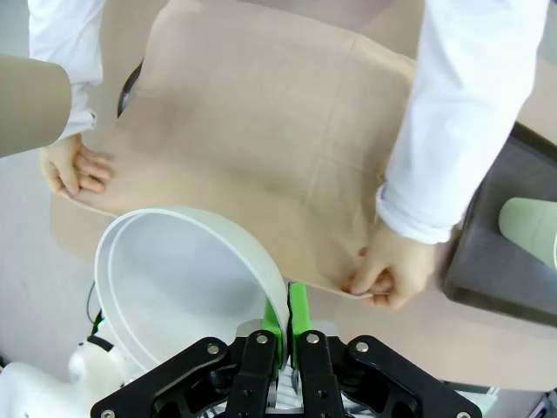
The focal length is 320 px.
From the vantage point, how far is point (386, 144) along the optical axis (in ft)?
1.297

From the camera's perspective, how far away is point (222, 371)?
96mm

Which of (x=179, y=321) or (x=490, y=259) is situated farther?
(x=490, y=259)

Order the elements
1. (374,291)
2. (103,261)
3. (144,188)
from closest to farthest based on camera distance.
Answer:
(103,261), (374,291), (144,188)

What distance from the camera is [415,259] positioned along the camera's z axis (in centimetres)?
28.9

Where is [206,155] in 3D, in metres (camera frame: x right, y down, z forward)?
(-0.093, -0.091, 0.450)

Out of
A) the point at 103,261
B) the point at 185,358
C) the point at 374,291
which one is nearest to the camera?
the point at 185,358

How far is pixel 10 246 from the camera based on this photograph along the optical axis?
58.13 inches

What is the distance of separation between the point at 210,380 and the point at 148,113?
1.498 ft

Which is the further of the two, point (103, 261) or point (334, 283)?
point (334, 283)

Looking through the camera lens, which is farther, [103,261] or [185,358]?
[103,261]

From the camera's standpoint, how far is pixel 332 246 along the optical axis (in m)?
0.419

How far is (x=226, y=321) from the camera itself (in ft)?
0.599

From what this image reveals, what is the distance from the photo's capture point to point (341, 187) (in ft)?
1.375

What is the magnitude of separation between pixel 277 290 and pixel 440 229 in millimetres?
209

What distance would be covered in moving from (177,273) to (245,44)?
0.371 meters

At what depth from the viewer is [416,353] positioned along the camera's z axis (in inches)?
17.35

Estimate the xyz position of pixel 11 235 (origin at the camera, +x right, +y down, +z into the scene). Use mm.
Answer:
(-1552, 106, 1451)

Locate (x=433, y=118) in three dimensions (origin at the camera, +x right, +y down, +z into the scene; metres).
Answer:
(0.128, -0.078, 0.218)

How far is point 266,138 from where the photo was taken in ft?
1.416

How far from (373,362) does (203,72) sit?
455 millimetres

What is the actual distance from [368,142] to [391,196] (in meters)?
0.147

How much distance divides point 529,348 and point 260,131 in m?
0.586
